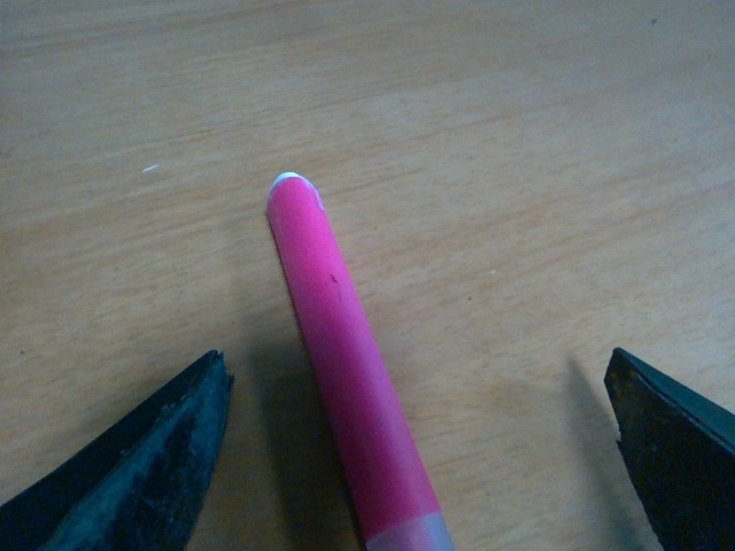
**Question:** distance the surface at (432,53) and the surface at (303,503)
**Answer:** The vector from the surface at (432,53) to the surface at (303,503) has a length of 188 millimetres.

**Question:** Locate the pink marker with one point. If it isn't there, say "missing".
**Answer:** (347,367)

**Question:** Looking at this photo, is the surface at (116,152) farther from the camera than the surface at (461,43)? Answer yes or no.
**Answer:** no

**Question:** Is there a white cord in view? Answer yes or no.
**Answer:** no

